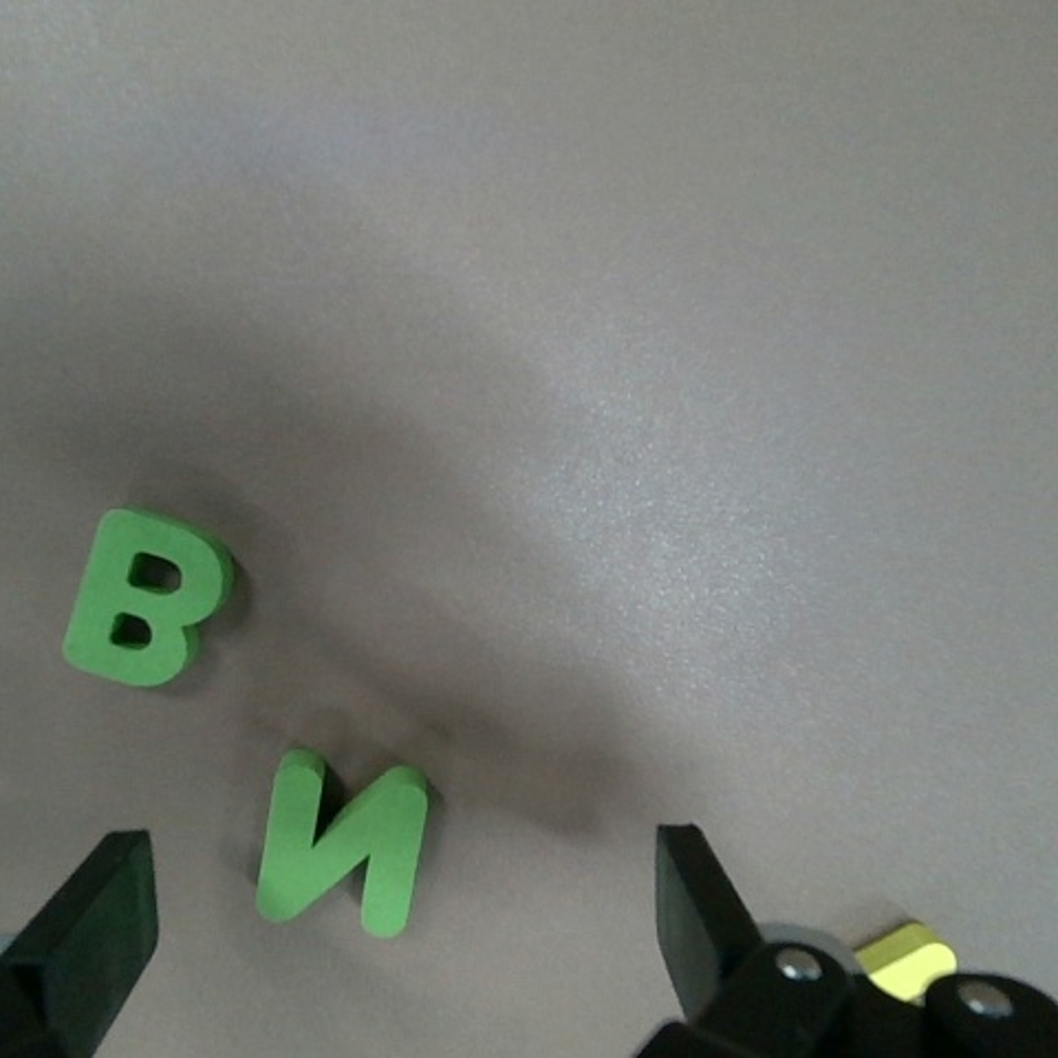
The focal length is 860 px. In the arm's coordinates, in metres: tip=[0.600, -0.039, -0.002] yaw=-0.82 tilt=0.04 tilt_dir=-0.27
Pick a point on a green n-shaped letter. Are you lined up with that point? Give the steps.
Green n-shaped letter: at (378, 832)
Spot straight below the gripper: (406, 843)
Error right in the image ≈ -0.006 m
Error up in the image ≈ 0.003 m
Image right, in the arm's axes = (cos(yaw), sin(yaw)) = (cos(-0.82), sin(-0.82)) = (0.682, -0.731)
Image up, in the arm's axes = (-sin(yaw), cos(yaw)) = (0.731, 0.682)
Move = error right × image right + error up × image up = -0.006 × (0.682, -0.731) + 0.003 × (0.731, 0.682) = (-0.002, 0.006) m
Target = tip + move = (0.600, -0.039) + (-0.002, 0.006) = (0.598, -0.033) m
Length of the move = √((-0.002)² + 0.006²) = 0.006 m
Lined up (within 0.02 m)? 0.006 < 0.02, so yes
